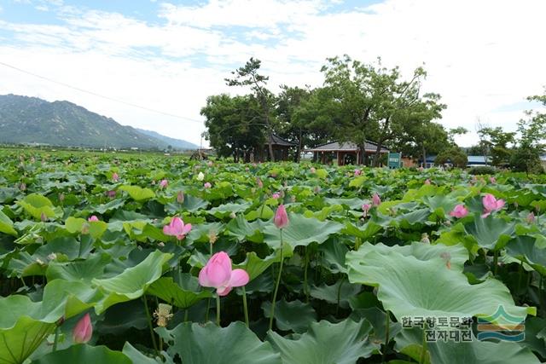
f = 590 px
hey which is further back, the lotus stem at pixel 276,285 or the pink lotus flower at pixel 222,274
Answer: The lotus stem is further.
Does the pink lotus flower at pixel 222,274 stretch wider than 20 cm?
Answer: No
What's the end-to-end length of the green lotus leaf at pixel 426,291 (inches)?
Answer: 23.3 in end to end.
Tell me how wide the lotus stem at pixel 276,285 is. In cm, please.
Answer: My estimate is 1.2 cm.
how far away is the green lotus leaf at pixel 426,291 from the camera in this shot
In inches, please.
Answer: Close to 72.6 in.
